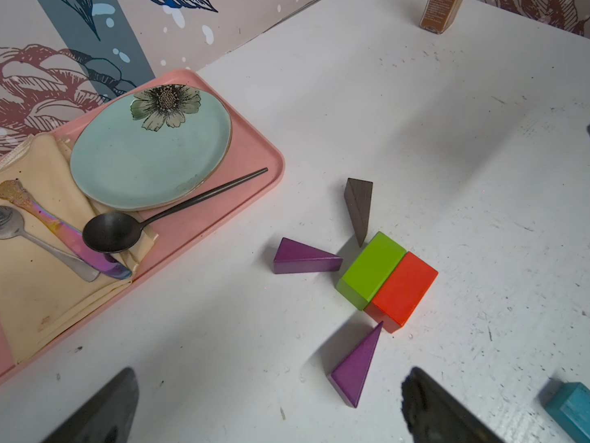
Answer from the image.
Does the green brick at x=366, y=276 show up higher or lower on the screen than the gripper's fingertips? higher
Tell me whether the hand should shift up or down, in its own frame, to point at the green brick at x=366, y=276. down
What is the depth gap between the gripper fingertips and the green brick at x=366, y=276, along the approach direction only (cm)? 13.1 cm
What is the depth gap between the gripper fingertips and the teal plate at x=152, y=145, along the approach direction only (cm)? 30.0 cm
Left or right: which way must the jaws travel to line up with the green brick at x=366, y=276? right
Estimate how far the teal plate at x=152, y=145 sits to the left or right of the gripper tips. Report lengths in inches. 5.9 in left
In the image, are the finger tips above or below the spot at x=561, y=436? above
